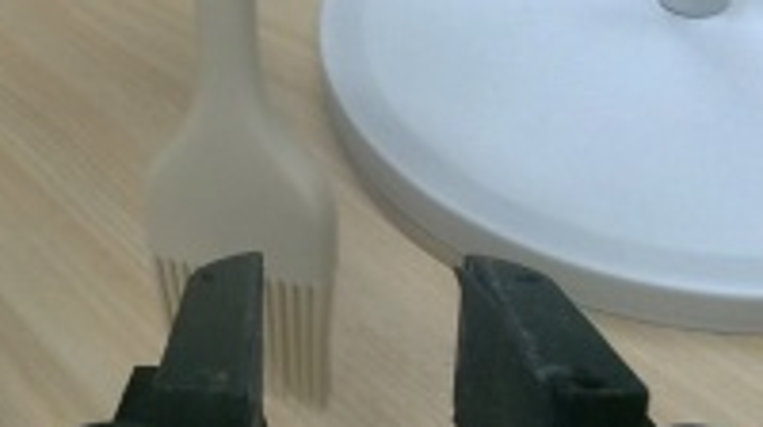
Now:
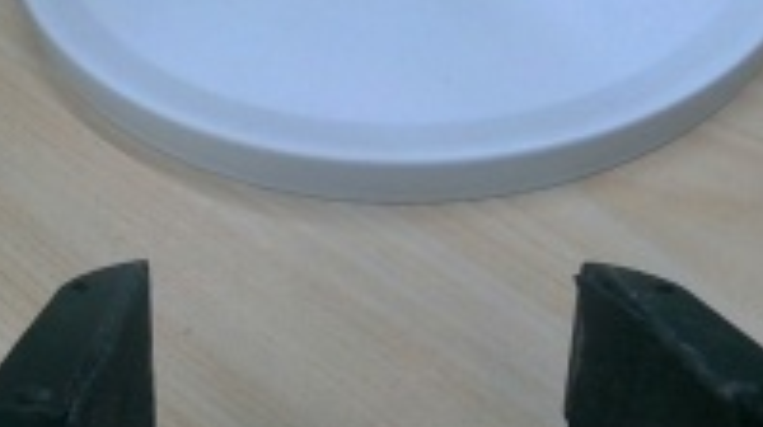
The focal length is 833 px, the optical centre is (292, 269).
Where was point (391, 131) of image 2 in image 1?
[731, 263]
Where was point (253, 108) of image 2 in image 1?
[585, 232]
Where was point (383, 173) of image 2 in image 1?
[726, 305]
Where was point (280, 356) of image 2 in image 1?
out of view
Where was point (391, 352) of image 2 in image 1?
out of view
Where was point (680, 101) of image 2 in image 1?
out of view
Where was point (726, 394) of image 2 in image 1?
on the gripper
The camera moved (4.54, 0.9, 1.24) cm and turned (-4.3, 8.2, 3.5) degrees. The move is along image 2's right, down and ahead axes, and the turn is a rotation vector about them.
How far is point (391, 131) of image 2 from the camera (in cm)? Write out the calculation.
Same point in image 1: (731, 263)
Lens distortion: small
With the camera's turn undone = (731, 263) rotated by (4.3, -8.2, -3.5) degrees = (587, 181)
Disparity in x = 587 − 391 = 196 px
Pixels from centre = 587 − 292 = 295 px
Depth = (focal length × move right − pixels from centre × move ahead) ÷ disparity = (833 × 4.54 − 295 × 1.24) ÷ 196 = (3781.82 − 365.8) ÷ 196 = 3416.02 ÷ 196 = 17.4 cm
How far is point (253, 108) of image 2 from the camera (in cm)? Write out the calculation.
Same point in image 1: (585, 232)
Lens distortion: small
With the camera's turn undone = (585, 232) rotated by (4.3, -8.2, -3.5) degrees = (454, 158)
Disparity in x = 454 − 253 = 201 px
Pixels from centre = 454 − 292 = 162 px
Depth = (focal length × move right − pixels from centre × move ahead) ÷ disparity = (833 × 4.54 − 162 × 1.24) ÷ 201 = (3781.82 − 200.88) ÷ 201 = 3580.94 ÷ 201 = 17.8 cm
